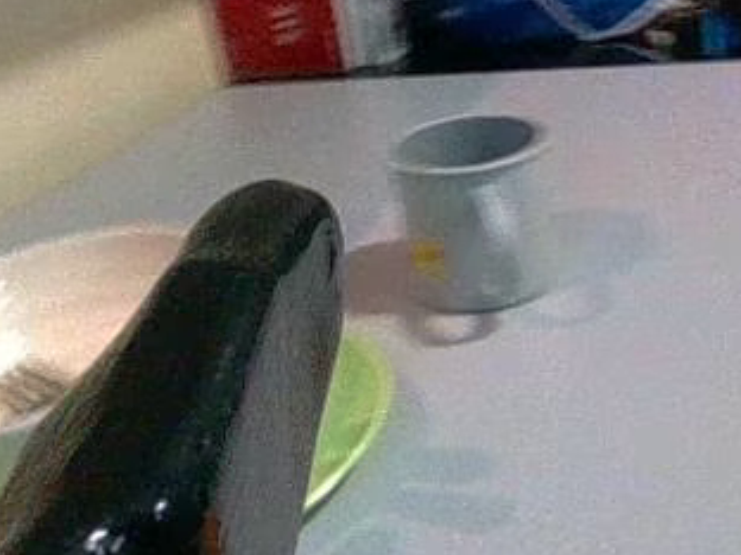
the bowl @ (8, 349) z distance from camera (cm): 40.4
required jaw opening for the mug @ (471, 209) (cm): 6.5
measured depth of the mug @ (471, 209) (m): 0.435
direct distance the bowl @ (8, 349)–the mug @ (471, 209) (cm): 20.6
